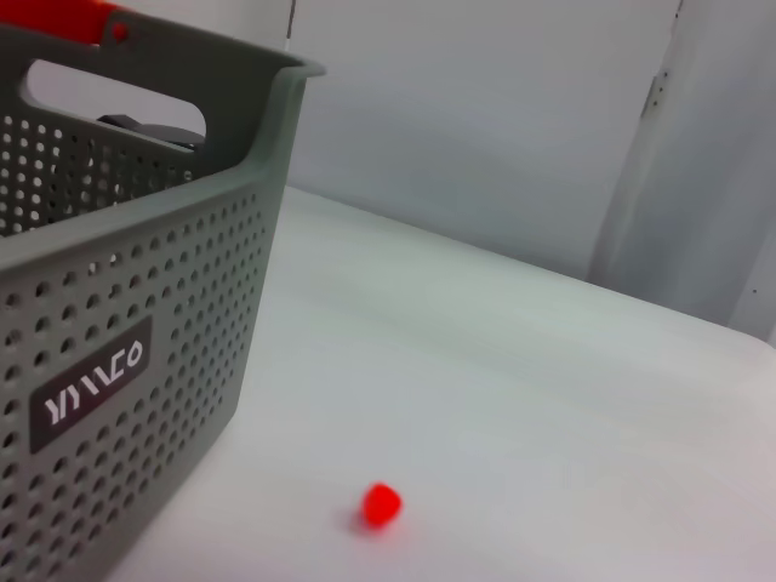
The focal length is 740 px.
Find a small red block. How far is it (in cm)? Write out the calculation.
Location: (381, 506)
Endpoints: (367, 494), (392, 518)
Span in pixels = √((392 - 367)² + (518 - 494)²) = 35 px
True span ≈ 1.8 cm
Depth = focal length · true span / span in pixels = 740 · 1.8 / 35 = 38.1 cm
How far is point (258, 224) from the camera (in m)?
0.330
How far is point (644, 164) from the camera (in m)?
0.803
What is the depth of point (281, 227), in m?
0.733
